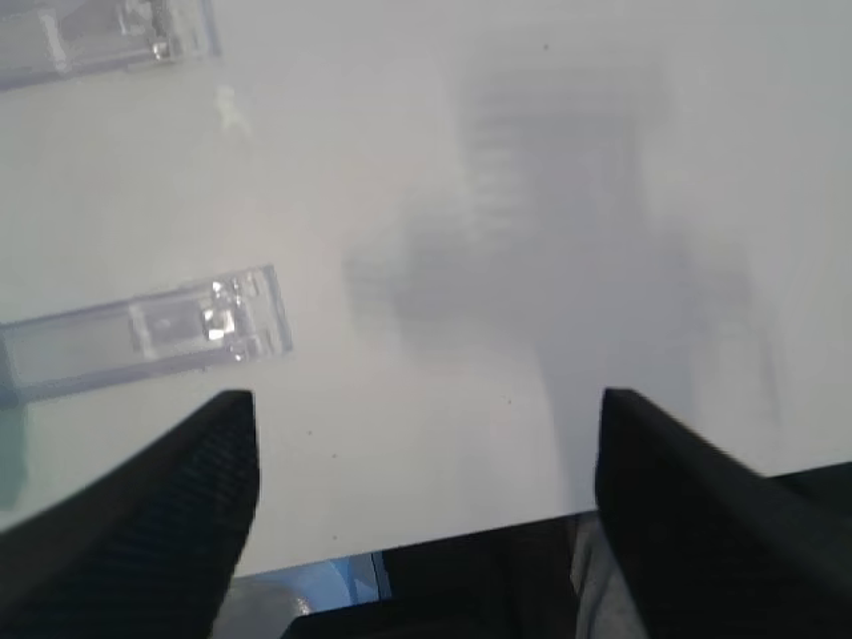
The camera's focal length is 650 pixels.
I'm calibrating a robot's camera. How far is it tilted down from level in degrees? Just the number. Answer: 80
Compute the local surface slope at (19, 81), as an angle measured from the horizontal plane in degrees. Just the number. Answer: 0
